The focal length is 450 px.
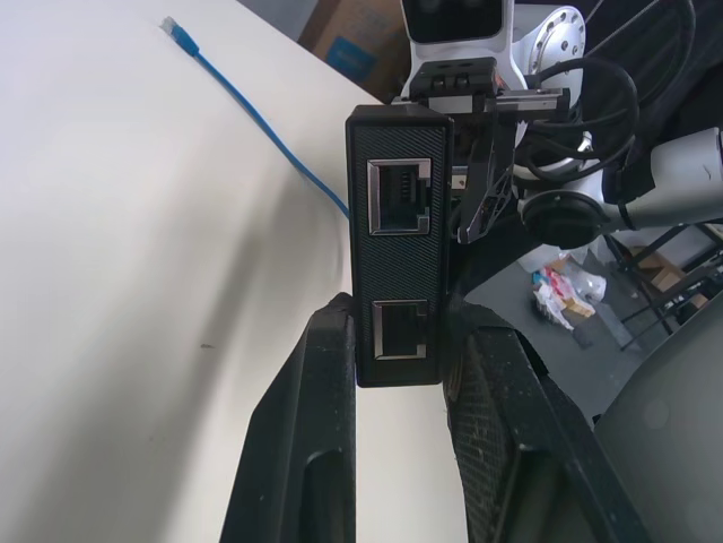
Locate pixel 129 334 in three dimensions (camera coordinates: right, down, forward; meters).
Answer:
(-0.102, 0.026, 0.197)

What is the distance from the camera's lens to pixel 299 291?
10.98 inches

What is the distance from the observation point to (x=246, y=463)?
6.0cm

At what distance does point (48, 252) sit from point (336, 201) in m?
0.219

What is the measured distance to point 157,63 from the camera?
0.355m

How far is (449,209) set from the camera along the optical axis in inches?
3.57

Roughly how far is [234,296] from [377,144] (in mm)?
179

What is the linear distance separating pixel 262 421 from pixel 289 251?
23.9cm

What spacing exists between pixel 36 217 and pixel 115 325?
6.6cm

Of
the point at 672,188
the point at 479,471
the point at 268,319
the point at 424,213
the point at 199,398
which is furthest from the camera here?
the point at 672,188

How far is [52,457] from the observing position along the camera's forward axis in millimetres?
152

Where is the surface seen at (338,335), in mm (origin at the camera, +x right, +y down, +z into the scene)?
(-4, 11, 82)

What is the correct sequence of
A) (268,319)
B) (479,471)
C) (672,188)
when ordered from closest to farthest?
(479,471), (268,319), (672,188)

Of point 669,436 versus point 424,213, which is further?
point 669,436

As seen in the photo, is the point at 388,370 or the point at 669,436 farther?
the point at 669,436

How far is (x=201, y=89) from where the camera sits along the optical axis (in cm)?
37.0

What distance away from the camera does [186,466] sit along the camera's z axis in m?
0.176

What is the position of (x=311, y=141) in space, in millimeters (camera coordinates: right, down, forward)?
(-47, -125, 422)

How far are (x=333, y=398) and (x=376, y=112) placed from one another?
5.7 centimetres

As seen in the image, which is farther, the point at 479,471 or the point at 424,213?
the point at 424,213

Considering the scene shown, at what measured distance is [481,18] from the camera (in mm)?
196

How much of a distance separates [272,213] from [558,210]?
22.2 centimetres

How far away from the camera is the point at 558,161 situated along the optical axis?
1.125 ft
